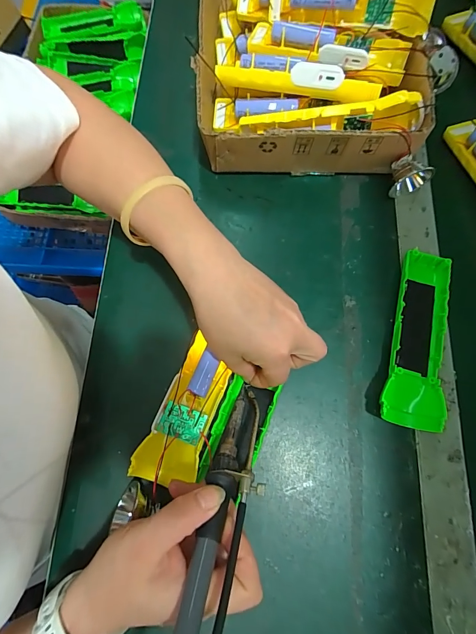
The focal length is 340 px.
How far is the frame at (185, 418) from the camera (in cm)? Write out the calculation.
Endpoints: (199, 330), (150, 481)
Real span ~ 13.4 cm
Span in the image = sqrt((199 - 150)**2 + (481 - 330)**2) = 159 px
Depth = focal length * real span / span in the image = 340 * 13.4 / 159 = 28.7 cm
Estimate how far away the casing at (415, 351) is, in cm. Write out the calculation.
Endpoints: (438, 256), (410, 428)
Real span ~ 16.0 cm
Span in the image = sqrt((438 - 410)**2 + (428 - 256)**2) = 174 px
Depth = focal length * real span / span in the image = 340 * 16.0 / 174 = 31.3 cm
